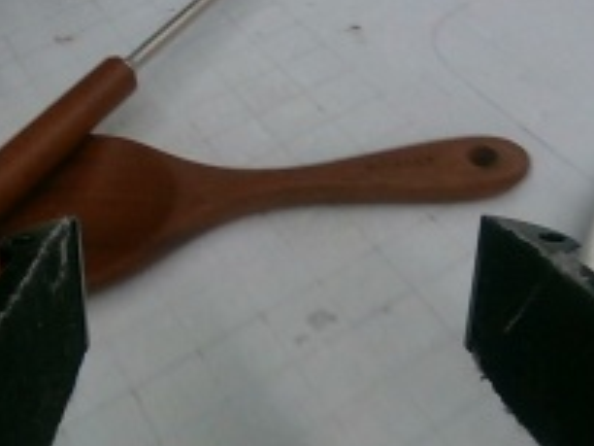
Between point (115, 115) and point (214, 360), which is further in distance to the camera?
point (115, 115)

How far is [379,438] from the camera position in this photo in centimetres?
18.7

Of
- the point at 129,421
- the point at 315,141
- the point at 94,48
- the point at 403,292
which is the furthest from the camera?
the point at 94,48

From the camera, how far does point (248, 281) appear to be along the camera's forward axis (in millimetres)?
217

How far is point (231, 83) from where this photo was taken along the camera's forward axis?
27.4 centimetres

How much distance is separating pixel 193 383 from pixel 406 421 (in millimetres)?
65

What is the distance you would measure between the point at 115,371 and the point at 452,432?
104mm

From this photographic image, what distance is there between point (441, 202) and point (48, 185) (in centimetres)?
14.5

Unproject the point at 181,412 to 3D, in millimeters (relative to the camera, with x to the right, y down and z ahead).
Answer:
(-35, 58, 190)

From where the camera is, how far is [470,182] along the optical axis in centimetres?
22.5

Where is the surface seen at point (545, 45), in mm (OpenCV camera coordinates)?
(103, -75, 283)

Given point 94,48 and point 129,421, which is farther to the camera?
point 94,48

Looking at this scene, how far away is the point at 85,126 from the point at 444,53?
0.154 metres

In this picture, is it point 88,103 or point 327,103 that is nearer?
point 88,103

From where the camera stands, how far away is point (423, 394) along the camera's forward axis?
195 millimetres

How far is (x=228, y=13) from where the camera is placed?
30.2 centimetres

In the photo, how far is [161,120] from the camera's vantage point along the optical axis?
0.860 feet

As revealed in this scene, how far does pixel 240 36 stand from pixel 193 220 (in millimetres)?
115

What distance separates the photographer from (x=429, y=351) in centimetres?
20.3

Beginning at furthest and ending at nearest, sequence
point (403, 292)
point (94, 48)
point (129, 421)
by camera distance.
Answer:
point (94, 48) > point (403, 292) > point (129, 421)

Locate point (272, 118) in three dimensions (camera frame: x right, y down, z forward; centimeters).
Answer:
(-1.1, -4.3, 26.2)

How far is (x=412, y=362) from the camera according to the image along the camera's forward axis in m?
0.201

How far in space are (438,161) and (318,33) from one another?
9.8 centimetres
